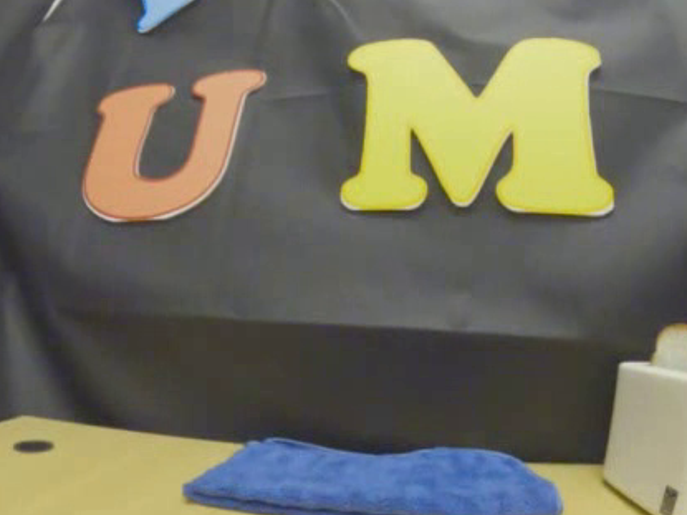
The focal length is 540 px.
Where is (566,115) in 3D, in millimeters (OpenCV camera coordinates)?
(292, -235, 652)

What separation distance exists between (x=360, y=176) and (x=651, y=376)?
0.472 metres

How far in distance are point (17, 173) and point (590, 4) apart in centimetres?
107.6

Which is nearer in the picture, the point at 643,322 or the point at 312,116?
the point at 643,322

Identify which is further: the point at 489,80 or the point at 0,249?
the point at 0,249

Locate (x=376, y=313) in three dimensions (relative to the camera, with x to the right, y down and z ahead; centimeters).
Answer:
(4.2, 8.1, 66.6)

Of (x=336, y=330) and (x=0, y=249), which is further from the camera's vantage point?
(x=0, y=249)

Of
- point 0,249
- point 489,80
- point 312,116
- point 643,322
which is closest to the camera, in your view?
point 643,322

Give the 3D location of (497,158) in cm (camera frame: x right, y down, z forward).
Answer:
(20.0, -15.8, 67.5)

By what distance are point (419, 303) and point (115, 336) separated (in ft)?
1.566

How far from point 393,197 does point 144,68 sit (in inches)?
24.23

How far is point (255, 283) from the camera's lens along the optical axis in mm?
721

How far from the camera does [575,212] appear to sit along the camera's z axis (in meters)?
0.625

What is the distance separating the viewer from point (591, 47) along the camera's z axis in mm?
665

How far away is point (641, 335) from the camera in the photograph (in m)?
0.569

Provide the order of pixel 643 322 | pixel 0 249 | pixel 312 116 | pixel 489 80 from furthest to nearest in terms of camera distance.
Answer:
pixel 0 249 > pixel 312 116 > pixel 489 80 > pixel 643 322

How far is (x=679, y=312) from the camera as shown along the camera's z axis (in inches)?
21.99

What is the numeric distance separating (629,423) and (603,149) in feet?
1.295

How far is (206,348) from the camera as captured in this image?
2.362ft

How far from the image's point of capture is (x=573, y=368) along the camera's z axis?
59.0 centimetres

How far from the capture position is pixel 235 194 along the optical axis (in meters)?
0.772

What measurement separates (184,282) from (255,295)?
0.121 m

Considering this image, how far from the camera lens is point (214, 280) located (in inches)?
29.13
